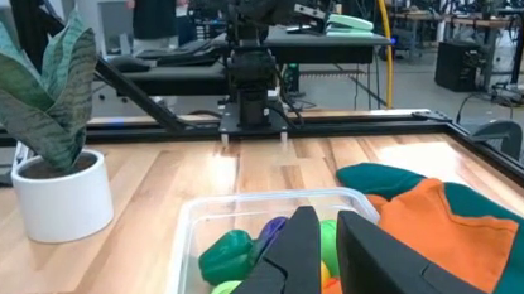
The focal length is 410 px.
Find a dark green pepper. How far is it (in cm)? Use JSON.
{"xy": [225, 261], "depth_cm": 34.7}
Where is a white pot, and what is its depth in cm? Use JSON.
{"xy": [65, 203], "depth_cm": 43.1}
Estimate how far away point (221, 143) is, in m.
0.748
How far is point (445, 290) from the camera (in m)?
0.064
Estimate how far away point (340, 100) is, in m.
3.839
